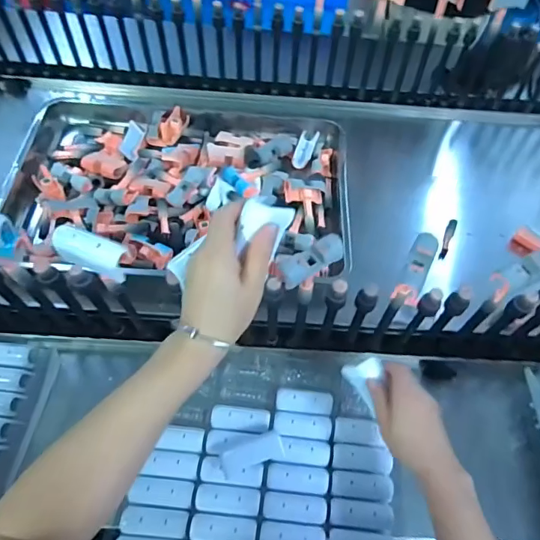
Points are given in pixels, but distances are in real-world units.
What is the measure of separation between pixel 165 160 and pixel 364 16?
0.463m

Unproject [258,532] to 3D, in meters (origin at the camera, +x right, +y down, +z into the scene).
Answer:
(-0.012, 0.303, 0.515)

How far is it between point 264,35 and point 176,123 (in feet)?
0.804

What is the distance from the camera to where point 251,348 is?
0.643m

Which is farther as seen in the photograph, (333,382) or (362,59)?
(362,59)

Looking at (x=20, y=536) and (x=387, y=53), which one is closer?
(x=20, y=536)

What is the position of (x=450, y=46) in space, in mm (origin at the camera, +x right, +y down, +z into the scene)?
(360, -444, 876)

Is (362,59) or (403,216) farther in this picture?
(403,216)

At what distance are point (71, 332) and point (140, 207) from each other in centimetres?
24.1

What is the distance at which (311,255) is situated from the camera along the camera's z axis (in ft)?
1.569

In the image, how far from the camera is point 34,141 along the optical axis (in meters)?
0.846

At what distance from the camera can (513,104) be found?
0.969m

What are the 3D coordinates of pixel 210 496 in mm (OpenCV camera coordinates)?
(-70, 269, 532)

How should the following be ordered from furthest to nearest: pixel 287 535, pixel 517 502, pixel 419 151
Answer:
1. pixel 419 151
2. pixel 517 502
3. pixel 287 535

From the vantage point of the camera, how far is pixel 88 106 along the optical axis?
94.0 centimetres

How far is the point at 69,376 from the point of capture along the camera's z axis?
655 millimetres

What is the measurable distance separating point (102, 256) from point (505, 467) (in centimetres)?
59.1

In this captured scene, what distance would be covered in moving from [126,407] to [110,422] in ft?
0.050

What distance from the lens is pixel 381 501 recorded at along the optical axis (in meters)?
0.533

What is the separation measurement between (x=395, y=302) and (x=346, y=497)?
0.243 metres

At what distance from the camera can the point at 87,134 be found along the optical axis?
3.003 ft

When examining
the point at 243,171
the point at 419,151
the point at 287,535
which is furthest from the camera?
the point at 419,151

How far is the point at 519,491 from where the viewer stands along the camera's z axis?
1.916 feet
